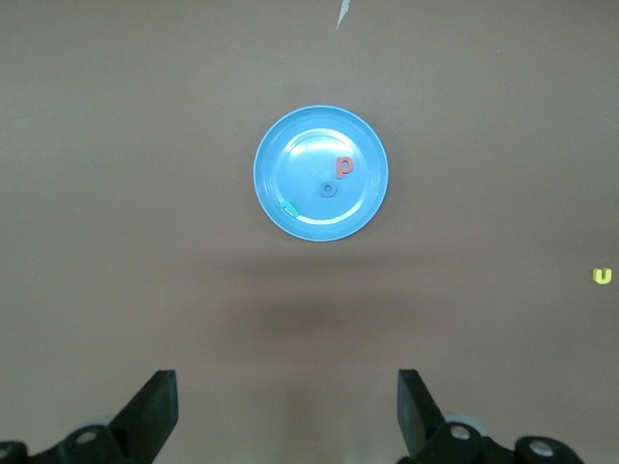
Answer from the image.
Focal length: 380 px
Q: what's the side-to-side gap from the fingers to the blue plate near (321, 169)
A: right by 2.3 cm
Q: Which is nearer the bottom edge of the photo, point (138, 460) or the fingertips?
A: point (138, 460)
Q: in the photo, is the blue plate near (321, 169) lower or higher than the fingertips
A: higher
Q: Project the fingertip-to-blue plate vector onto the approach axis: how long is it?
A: 41.2 cm
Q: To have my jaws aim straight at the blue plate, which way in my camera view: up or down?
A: up
